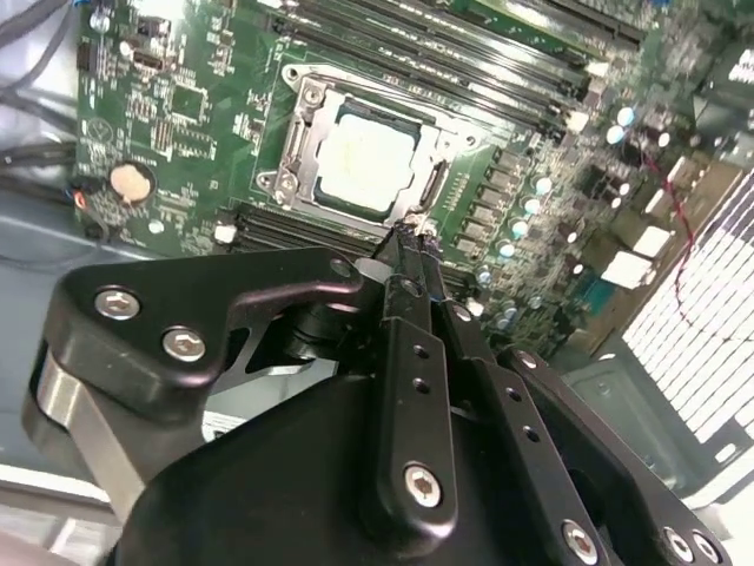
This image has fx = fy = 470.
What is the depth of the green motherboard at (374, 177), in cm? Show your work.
Physical size: about 30.3 cm
Edge pixels: (77, 177), (655, 177)
Size in pixels = 655 - 77 = 578 px
Depth = focal length * physical size / size in pixels = 470 * 30.3 / 578 = 24.6 cm
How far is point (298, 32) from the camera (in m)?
0.210
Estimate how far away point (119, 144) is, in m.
0.237
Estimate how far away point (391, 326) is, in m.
0.097
